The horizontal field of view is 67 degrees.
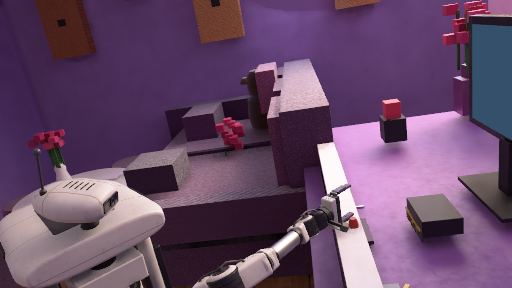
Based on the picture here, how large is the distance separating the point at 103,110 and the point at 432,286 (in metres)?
4.926

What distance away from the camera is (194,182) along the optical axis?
3.116 m

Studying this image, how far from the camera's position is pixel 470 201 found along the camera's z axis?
1524 mm

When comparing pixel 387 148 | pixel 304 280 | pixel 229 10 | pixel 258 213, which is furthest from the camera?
pixel 229 10

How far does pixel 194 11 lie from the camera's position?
4742mm

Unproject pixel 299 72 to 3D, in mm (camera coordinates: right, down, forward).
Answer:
(412, -677, 3689)

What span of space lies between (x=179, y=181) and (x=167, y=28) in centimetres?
253.1

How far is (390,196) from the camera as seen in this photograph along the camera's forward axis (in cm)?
167.1

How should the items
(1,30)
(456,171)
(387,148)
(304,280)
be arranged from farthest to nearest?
(1,30)
(304,280)
(387,148)
(456,171)

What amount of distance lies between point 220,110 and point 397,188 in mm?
3079

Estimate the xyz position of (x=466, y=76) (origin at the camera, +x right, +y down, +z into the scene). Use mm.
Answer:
(1266, -406, 2343)

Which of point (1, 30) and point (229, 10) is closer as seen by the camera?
point (229, 10)

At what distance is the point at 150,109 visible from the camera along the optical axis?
518.5cm

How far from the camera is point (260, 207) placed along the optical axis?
2.449 m

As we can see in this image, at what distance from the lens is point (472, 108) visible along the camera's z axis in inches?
63.69

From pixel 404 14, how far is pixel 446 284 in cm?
411.2

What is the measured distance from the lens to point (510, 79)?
1.297 metres

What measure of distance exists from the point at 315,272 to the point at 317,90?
61.70 inches

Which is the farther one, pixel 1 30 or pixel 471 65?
pixel 1 30

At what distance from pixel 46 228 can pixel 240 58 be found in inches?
155.65

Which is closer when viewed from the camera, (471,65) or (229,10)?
(471,65)

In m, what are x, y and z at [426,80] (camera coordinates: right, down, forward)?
(2.090, -0.778, 4.776)

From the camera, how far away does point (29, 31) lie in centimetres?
498.6
